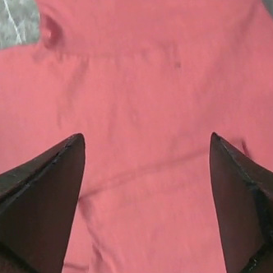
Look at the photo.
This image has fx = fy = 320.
Relative to my fingers, the shirt at (135,71) is on my left.
The distance between the lens and the shirt at (135,71) is 30.6 centimeters.
